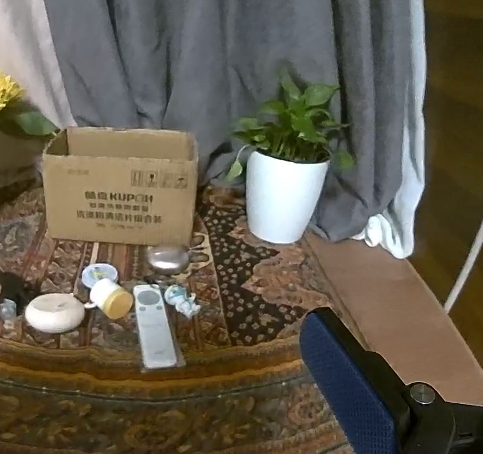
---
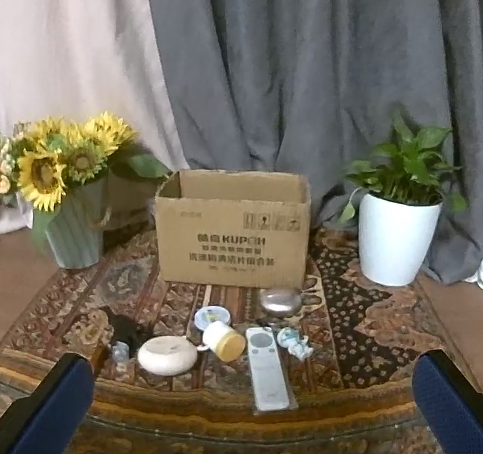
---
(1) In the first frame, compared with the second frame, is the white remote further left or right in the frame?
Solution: left
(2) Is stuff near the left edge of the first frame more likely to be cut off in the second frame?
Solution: no
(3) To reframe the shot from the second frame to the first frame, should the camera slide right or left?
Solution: right
